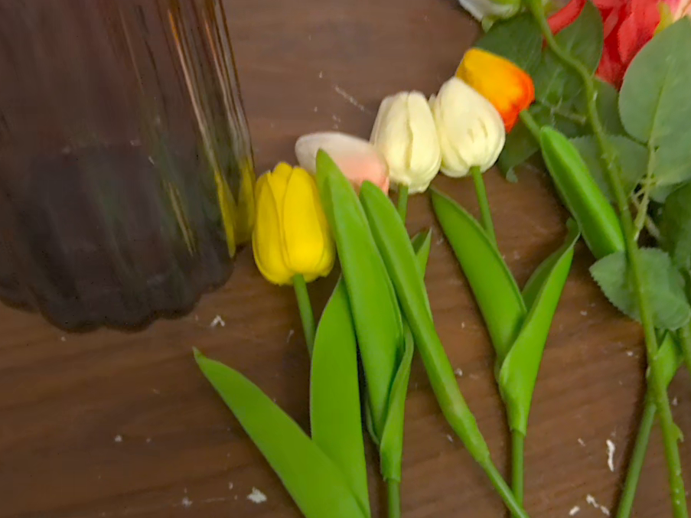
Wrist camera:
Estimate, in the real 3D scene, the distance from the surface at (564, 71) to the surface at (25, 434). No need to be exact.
~293 millimeters
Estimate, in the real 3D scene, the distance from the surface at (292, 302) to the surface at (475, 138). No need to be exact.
~115 millimeters
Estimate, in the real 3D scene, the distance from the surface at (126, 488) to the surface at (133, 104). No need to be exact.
~126 millimeters
